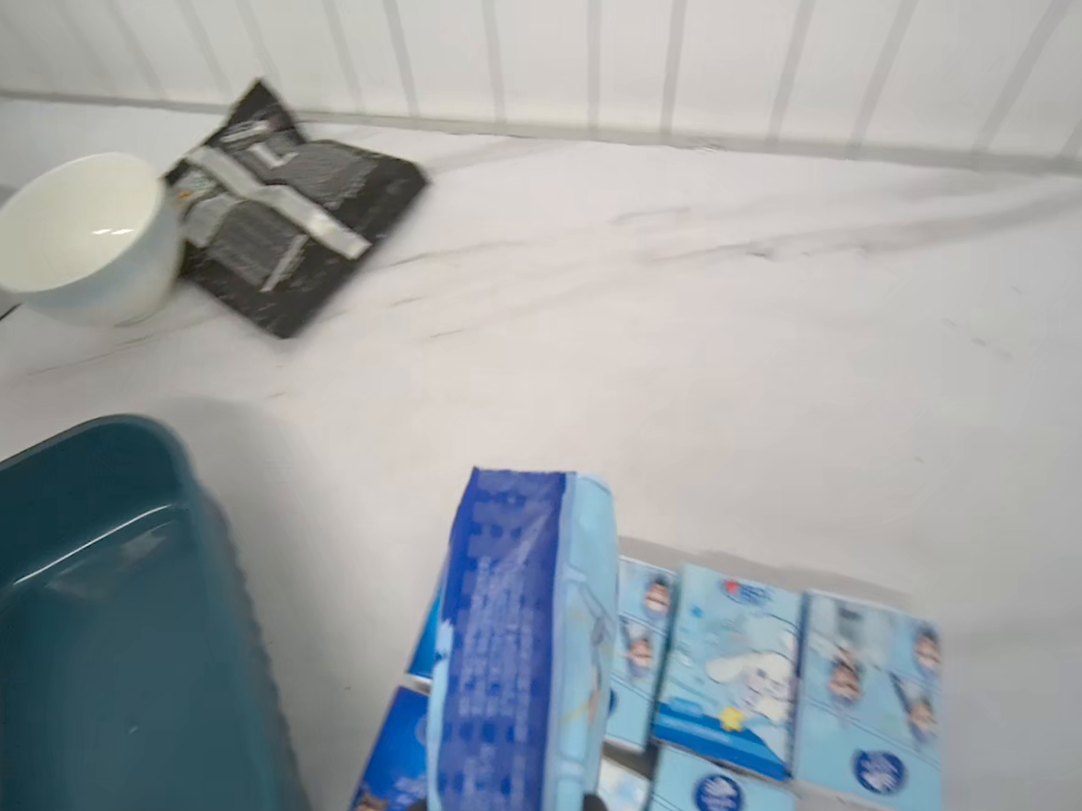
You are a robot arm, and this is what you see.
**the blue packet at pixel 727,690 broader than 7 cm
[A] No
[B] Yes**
A

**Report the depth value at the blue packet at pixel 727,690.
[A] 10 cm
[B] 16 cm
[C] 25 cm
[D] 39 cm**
C

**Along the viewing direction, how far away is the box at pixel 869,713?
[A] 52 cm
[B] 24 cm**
B

